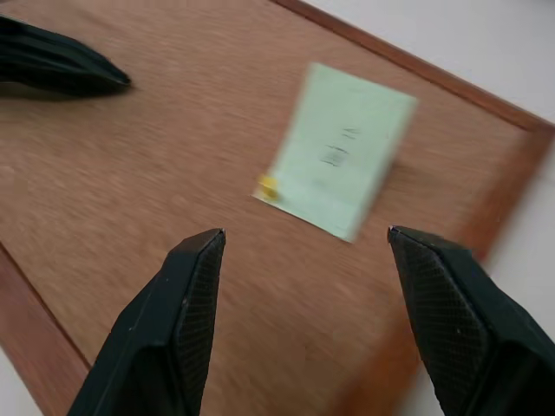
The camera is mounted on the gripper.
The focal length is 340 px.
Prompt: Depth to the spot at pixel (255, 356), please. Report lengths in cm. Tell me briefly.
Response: 12.8cm, roughly.

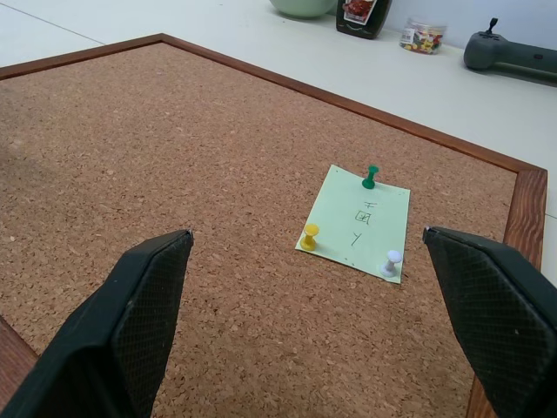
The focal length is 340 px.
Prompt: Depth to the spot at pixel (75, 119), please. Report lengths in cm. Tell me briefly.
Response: 23.4cm, roughly.

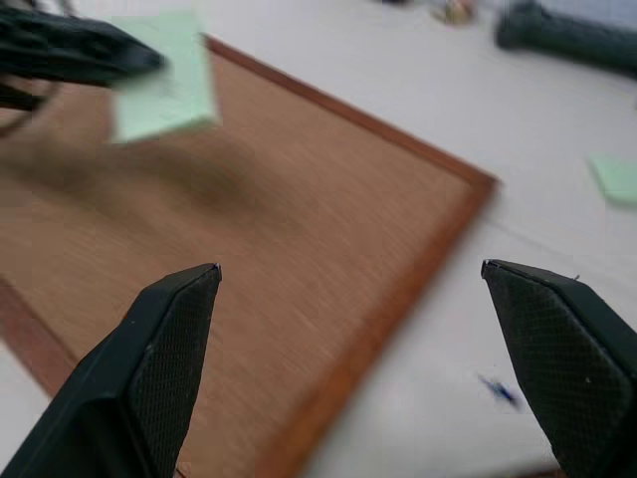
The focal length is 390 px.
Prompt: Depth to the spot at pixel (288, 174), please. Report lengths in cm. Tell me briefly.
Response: 28.5cm, roughly.

